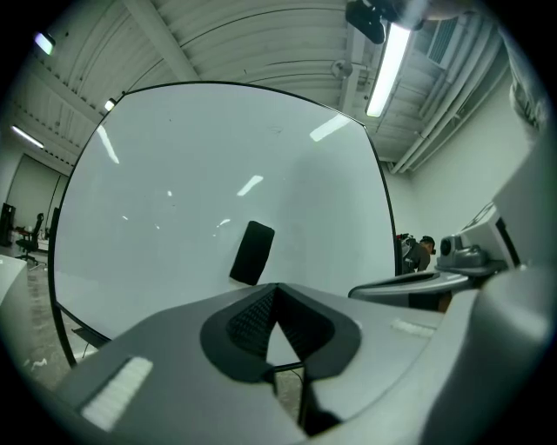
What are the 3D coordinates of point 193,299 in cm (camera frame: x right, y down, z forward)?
(-15.5, 14.4, 19.7)

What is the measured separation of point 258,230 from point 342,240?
20.6cm

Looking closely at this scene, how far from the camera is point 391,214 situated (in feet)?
1.269

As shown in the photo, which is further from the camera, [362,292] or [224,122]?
[224,122]

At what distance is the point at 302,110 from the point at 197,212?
1.559 ft

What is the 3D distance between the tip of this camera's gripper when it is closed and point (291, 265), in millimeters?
154

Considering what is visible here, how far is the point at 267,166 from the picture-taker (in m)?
0.295

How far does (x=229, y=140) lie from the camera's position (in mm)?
285

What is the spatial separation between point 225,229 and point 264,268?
106mm

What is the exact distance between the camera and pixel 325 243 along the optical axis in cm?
28.9

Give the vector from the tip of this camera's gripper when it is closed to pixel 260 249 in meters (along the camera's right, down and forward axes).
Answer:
(-0.040, -0.001, 0.130)

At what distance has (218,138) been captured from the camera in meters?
0.279

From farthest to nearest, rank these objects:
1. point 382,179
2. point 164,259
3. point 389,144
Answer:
point 389,144 > point 382,179 > point 164,259

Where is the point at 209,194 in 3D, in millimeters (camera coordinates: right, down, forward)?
(-139, -56, 247)

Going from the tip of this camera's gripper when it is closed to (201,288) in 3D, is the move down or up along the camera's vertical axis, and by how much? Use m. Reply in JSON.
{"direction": "down", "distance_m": 0.070}

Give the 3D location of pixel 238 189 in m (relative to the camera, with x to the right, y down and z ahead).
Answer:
(-0.083, -0.069, 0.265)

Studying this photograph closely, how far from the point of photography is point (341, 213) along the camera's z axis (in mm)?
321

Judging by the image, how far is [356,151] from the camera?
0.407 m

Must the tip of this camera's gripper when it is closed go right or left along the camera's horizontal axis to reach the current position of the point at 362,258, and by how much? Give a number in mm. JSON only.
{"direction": "right", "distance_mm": 220}

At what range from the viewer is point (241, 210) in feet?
0.844

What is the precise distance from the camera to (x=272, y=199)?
28.0 cm

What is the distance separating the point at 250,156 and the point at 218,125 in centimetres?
14.0

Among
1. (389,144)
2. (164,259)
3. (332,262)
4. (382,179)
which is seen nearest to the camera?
(164,259)

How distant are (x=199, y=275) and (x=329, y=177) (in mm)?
381

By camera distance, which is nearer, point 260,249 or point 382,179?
point 260,249

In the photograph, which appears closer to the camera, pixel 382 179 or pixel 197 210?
pixel 197 210

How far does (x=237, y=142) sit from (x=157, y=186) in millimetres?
211
